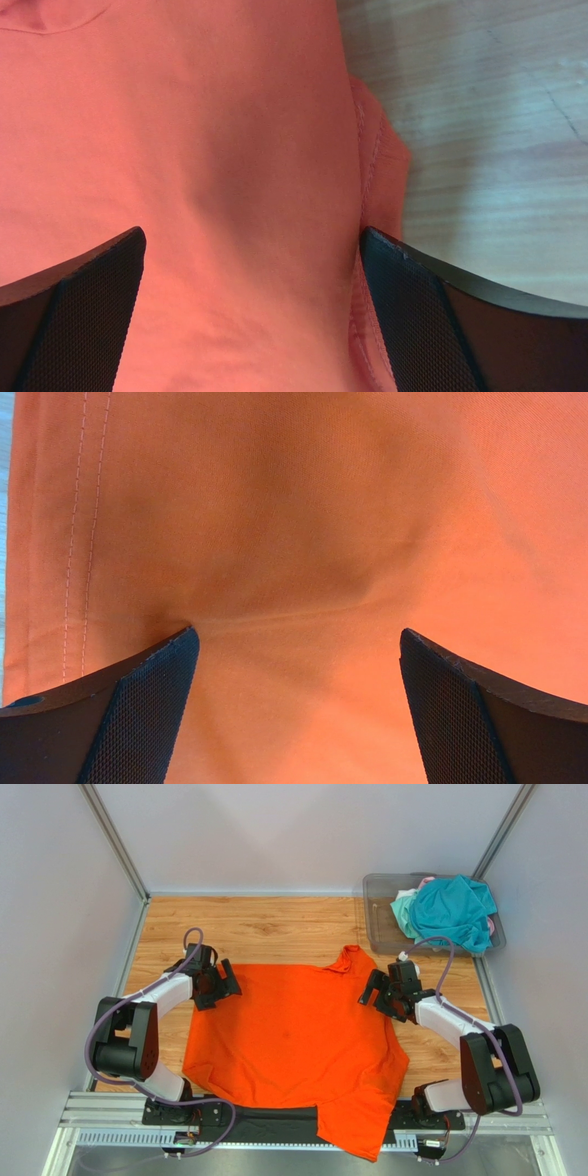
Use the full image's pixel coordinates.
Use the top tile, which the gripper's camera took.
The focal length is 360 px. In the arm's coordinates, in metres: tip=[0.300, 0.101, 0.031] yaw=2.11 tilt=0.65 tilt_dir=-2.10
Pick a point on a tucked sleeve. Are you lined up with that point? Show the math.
Tucked sleeve: at (381, 157)
Spot straight below the gripper: (264, 220)
Offset right in the picture ≈ 0.046 m
Offset up in the picture ≈ 0.031 m
Picture right, in the arm's axes = (cos(yaw), sin(yaw)) = (cos(2.11), sin(2.11)) = (-0.513, 0.858)
Picture up, in the arm's axes = (-sin(yaw), cos(yaw)) = (-0.858, -0.513)
Move = offset right * picture right + offset up * picture up = 0.046 * (-0.513, 0.858) + 0.031 * (-0.858, -0.513) = (-0.050, 0.024) m
Target = tip + move = (0.300, 0.101) + (-0.050, 0.024) = (0.250, 0.125) m
Length of the move = sqrt((-0.050)^2 + 0.024^2) = 0.055 m
Lined up (within 0.02 m)? 0.055 >= 0.02, so no
